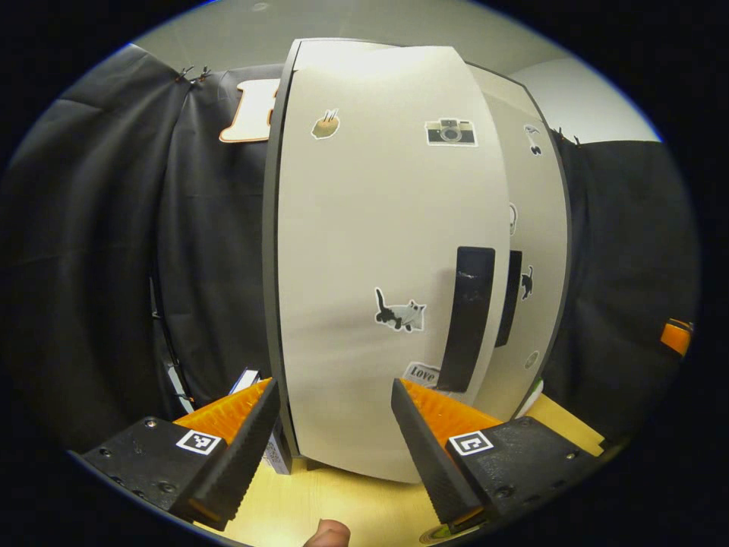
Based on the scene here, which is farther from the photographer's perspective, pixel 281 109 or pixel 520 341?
pixel 520 341

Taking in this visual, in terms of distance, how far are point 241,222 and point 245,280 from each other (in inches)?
7.37

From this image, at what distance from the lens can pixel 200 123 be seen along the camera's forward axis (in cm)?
48.9

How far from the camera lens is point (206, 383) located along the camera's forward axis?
59.8 cm

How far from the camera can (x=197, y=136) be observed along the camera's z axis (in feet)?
1.632

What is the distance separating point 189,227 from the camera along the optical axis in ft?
1.783

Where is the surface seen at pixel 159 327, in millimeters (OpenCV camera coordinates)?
(-594, 179, 507)

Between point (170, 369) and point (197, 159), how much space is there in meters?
0.753

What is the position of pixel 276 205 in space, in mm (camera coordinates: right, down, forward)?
(-106, -95, 271)

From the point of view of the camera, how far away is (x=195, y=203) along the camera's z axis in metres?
0.538

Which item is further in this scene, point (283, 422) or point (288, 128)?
point (283, 422)

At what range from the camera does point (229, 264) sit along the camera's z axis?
0.605 meters

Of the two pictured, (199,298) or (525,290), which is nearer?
(525,290)

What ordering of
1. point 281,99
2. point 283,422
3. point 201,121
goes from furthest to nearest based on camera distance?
point 201,121
point 283,422
point 281,99

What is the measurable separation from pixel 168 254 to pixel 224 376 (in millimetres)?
482

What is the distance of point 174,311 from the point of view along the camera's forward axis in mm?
535

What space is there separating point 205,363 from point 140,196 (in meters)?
0.599

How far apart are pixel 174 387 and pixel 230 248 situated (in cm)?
58.6

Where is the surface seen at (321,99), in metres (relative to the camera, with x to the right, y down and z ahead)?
(-0.047, -0.257, 0.235)

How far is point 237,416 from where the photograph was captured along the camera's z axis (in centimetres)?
8.3

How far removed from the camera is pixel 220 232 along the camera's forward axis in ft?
1.906

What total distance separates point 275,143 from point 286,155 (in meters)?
0.031

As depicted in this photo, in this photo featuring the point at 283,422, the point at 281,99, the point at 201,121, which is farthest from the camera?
the point at 201,121
